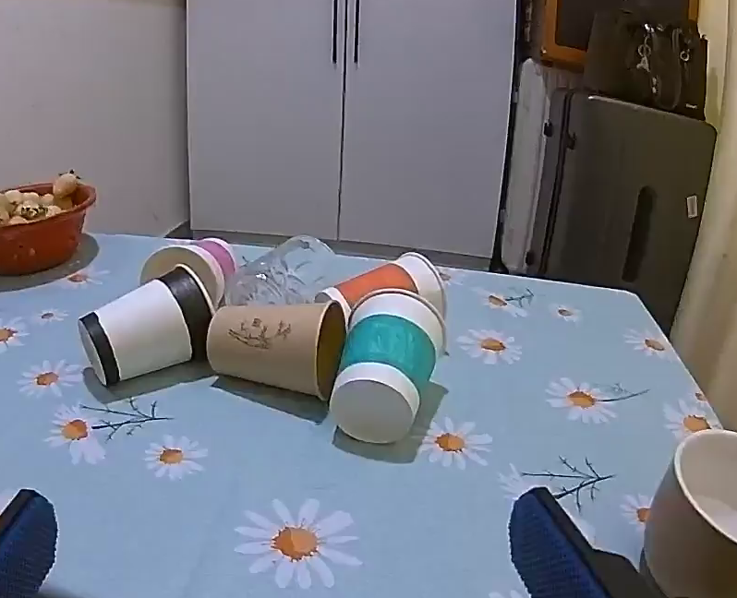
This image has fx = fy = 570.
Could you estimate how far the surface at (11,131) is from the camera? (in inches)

36.5in

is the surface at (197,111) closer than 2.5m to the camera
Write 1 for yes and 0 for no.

1

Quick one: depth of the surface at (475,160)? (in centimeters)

169.1cm

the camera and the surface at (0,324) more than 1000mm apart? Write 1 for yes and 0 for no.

0

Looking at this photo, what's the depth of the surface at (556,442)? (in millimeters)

378mm

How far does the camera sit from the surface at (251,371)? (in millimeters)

389mm

